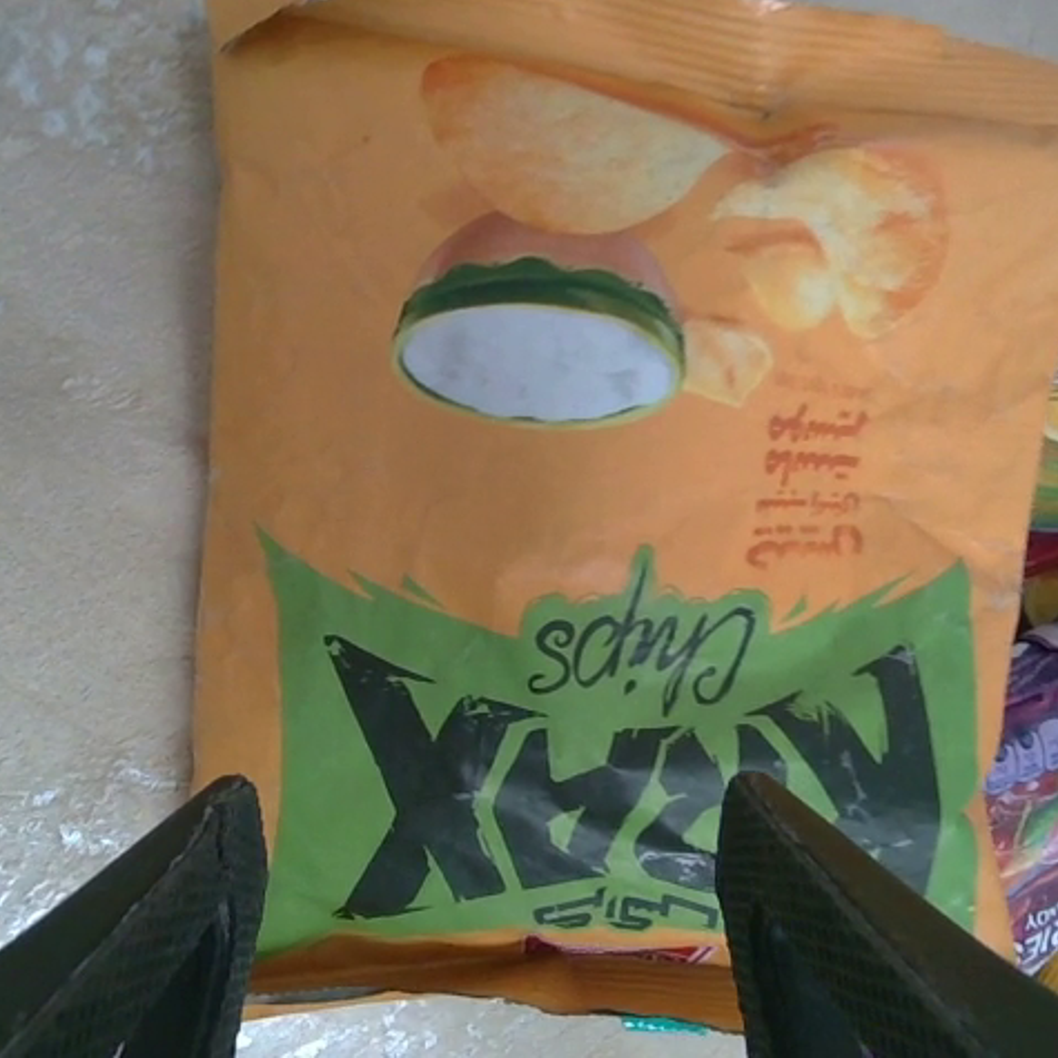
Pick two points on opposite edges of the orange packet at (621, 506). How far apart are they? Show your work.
True span ~ 14.9 cm
Edge pixels: (208, 497), (1027, 515)
Span in the image = sqrt((1027 - 208)**2 + (515 - 497)**2) = 819 px
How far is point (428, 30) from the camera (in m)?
0.13
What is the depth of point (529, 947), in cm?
14.8
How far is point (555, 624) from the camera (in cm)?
12.9
